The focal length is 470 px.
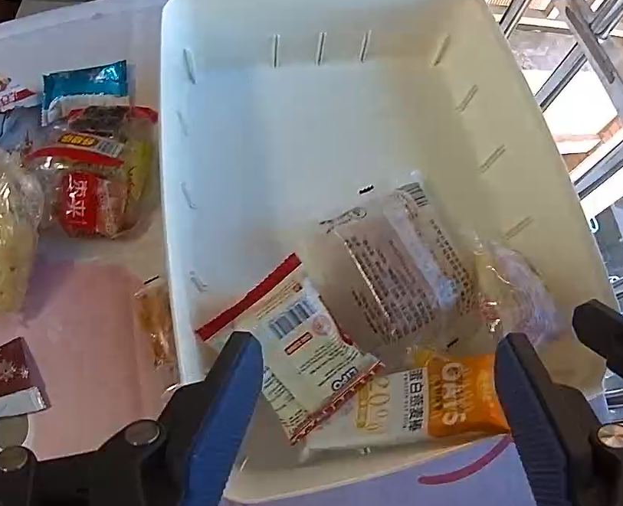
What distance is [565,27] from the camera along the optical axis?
397 mm

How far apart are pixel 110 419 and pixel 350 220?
201mm

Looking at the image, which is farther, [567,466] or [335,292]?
[335,292]

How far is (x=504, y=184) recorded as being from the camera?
33.2 centimetres

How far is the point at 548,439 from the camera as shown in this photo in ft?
0.257

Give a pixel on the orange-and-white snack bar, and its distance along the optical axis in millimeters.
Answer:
[422,406], 228 millimeters

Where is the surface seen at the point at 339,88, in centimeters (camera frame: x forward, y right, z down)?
(36.9, 2.1, -13.5)

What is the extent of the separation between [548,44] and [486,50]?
0.199 m

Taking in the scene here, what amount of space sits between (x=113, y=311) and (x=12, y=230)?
0.285ft

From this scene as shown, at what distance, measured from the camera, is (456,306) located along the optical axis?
10.72 inches

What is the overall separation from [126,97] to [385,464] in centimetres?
32.0

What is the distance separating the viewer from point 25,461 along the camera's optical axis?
0.237 feet

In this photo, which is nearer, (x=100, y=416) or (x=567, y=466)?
(x=567, y=466)

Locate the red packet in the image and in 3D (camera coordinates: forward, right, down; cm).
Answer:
(89, 203), at (28.0, -14.5, -3.0)

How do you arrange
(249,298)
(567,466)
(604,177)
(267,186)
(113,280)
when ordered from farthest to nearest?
(604,177) → (267,186) → (113,280) → (249,298) → (567,466)

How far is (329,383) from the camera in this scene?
0.248 m

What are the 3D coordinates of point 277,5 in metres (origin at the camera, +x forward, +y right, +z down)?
(0.310, -0.029, -0.179)

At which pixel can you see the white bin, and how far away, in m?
(223, 27), 0.319 m

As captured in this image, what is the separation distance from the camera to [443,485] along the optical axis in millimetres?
276

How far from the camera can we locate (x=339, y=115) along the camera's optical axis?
0.361 metres
